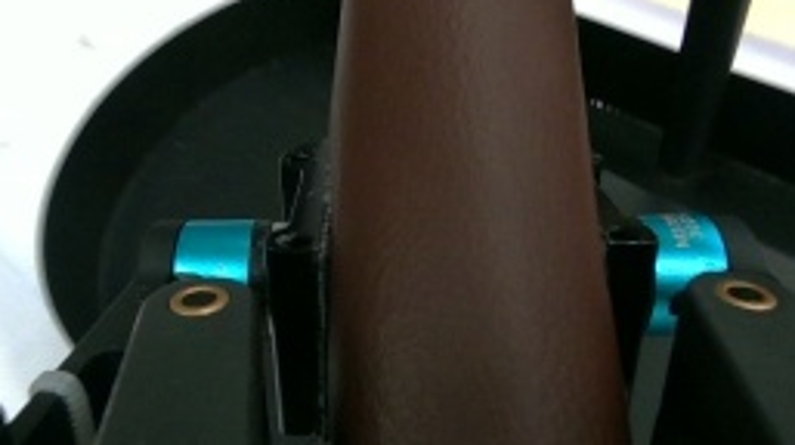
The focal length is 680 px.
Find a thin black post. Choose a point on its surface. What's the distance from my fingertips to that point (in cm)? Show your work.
Where the fingertips would meet: pixel (432, 270), depth ≈ 11.2 cm
Thin black post: pixel (700, 88), depth ≈ 15.6 cm
Ahead = object depth - fingertip depth = 15.6 - 11.2 = 4.4 cm
Right of the fingertips ≈ 6.6 cm
Down from the fingertips ≈ -4.0 cm
Straight-line distance = √(ahead² + right² + down²) = √(4.4² + 6.6² + (-4.0)²) = 8.9 cm
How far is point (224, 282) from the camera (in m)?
0.080
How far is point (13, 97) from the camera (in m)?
0.267
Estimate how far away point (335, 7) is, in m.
0.230
